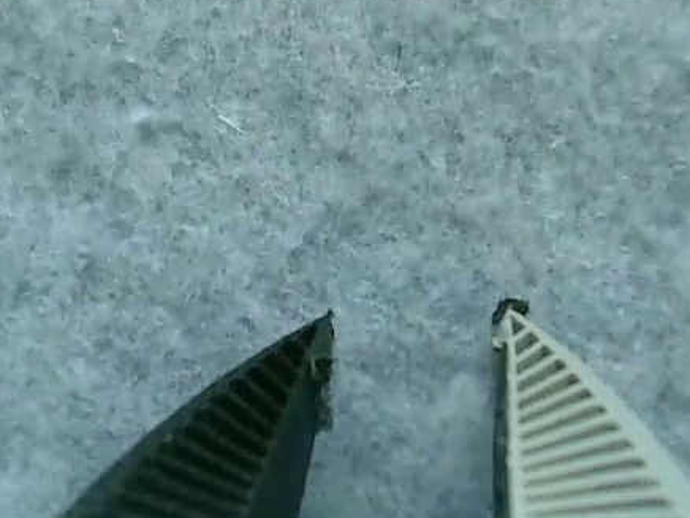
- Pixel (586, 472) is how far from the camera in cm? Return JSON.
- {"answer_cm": 9.0}
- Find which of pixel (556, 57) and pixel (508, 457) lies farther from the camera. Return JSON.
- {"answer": "pixel (556, 57)"}
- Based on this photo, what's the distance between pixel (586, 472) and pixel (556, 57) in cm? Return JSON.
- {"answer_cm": 7.5}
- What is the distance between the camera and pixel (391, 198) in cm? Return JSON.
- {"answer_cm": 13.3}
